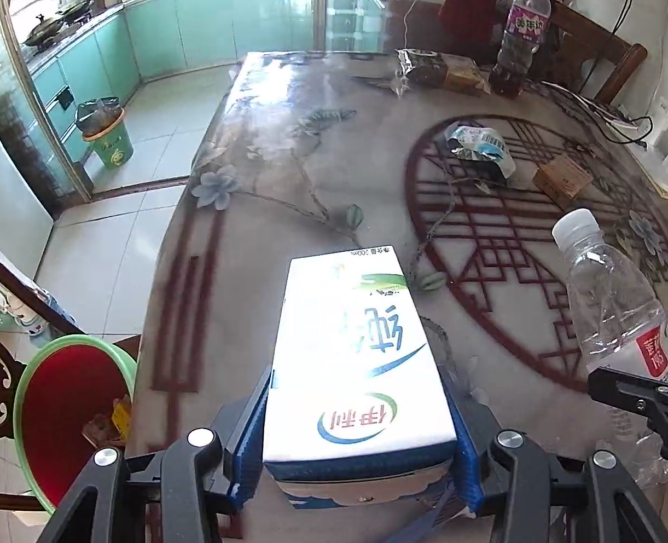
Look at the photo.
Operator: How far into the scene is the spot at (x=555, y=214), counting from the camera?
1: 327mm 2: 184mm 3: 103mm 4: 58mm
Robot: 1
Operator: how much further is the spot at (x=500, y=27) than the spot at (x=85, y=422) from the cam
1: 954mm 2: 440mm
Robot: 2
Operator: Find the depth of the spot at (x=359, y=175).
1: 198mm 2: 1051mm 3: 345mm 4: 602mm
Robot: 3
